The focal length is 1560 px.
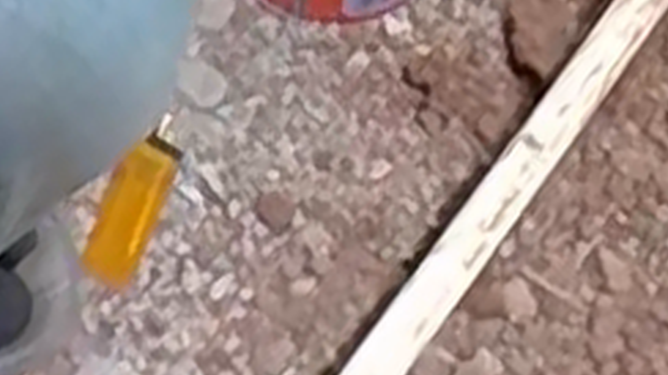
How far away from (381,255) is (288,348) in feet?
0.177

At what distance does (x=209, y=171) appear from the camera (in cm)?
65.6

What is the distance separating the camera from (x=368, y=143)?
0.664 m

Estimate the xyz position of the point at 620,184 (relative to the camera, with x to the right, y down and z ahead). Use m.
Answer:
(0.117, -0.001, 0.645)

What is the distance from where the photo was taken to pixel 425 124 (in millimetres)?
665

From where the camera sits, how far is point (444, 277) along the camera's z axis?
0.606 m

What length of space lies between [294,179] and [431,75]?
0.074m

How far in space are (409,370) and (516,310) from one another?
0.052 meters

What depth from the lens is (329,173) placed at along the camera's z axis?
655mm

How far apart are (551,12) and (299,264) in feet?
0.518

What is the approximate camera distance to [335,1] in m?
0.659

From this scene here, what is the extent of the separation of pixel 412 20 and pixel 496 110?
55mm

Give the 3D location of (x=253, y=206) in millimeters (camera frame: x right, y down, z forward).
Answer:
(-33, 8, 644)

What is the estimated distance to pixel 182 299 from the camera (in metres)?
0.635

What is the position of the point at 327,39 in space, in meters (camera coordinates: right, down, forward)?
(-0.003, -0.065, 0.680)

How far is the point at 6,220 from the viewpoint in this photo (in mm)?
283

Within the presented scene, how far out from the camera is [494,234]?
60.4 cm

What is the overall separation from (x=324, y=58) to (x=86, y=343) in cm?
16.3

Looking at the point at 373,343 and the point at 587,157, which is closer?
the point at 373,343
